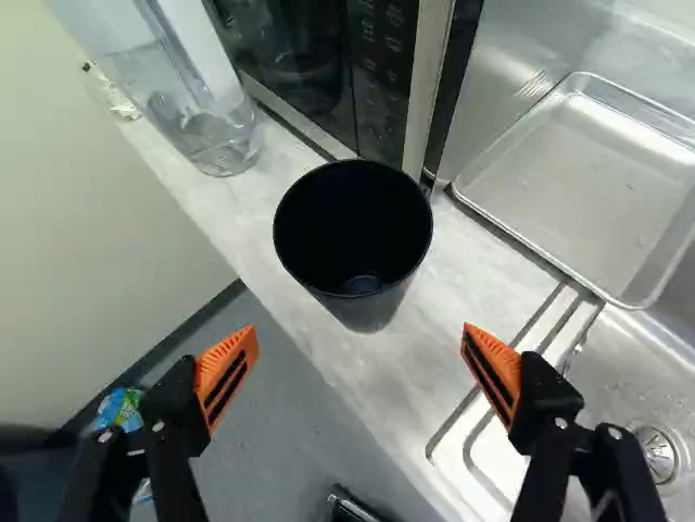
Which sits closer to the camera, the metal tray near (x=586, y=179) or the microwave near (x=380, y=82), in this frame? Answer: The microwave
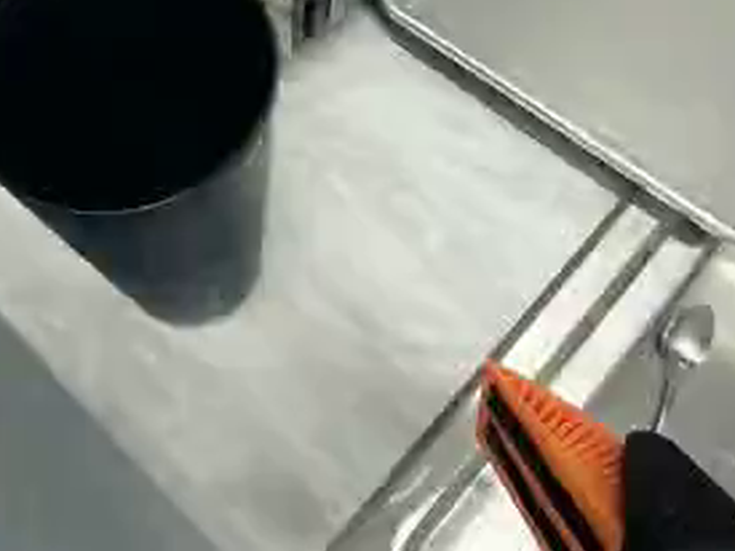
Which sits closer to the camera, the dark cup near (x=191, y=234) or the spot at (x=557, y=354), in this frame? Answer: The dark cup near (x=191, y=234)
